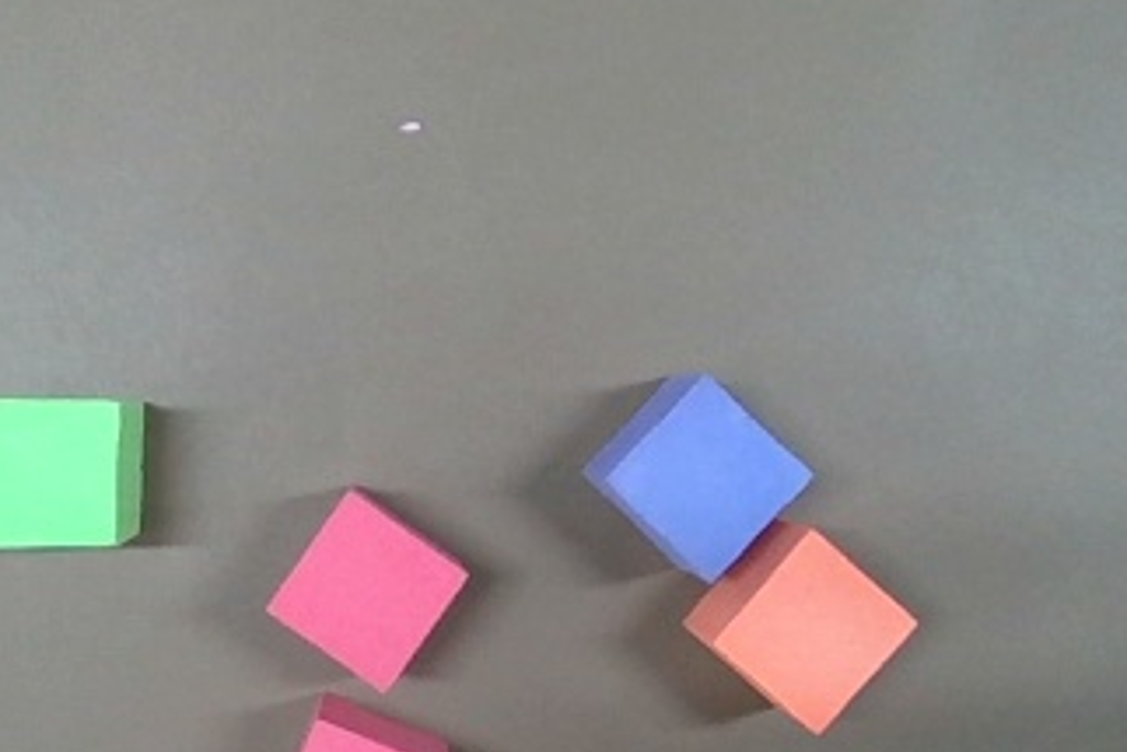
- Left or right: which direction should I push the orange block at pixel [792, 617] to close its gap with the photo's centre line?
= left
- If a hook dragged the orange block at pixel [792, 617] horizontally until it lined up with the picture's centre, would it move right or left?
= left
